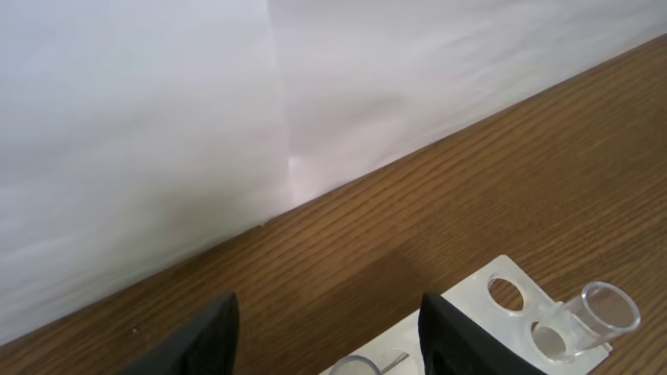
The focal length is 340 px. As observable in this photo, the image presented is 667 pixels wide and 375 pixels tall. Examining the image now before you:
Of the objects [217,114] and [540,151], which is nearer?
[217,114]

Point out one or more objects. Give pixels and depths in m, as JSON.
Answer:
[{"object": "rack", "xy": [500, 314], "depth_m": 0.144}, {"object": "white wall", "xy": [314, 95], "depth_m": 0.226}]

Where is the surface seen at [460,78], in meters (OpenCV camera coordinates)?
(0.119, -0.097, 0.297)

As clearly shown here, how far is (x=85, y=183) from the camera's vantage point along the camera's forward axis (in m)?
0.19

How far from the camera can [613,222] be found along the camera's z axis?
27.9cm

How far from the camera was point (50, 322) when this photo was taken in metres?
0.24

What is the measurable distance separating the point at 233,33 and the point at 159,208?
0.12m

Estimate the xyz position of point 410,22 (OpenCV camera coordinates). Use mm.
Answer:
(56, -111, 225)

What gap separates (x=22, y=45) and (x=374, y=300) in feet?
0.78

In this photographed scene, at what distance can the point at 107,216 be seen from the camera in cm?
20.8

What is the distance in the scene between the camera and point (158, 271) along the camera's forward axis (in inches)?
10.48

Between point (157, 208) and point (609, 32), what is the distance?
50.1 centimetres

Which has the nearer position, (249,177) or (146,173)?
(146,173)

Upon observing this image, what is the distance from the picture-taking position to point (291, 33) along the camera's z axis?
7.38 inches

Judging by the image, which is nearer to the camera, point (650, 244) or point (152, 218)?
point (152, 218)

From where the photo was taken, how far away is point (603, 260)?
25.8 cm

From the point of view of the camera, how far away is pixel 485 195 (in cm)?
30.3

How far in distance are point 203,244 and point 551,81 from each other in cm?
42.0
